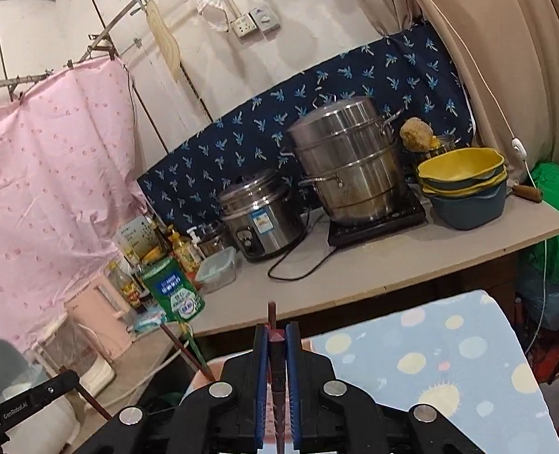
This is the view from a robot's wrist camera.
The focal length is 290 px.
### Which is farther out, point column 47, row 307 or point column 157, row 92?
Point column 157, row 92.

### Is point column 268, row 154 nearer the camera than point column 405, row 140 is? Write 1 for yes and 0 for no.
0

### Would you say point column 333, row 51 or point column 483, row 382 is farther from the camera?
Point column 333, row 51.

